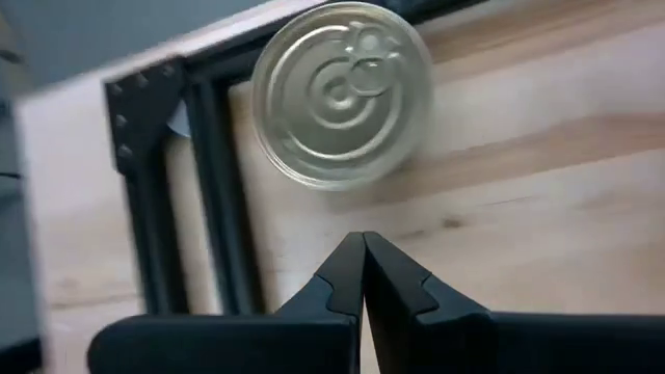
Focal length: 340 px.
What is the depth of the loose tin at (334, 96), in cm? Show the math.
True size: about 8.6 cm
Edges: (253, 102), (430, 90)
Apparent size = sqrt((430 - 253)^2 + (102 - 90)^2) = 177 px
Depth = focal length * true size / apparent size = 340 * 8.6 / 177 = 16.5 cm
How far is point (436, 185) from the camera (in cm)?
18.6
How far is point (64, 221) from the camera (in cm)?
25.2
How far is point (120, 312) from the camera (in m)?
0.232
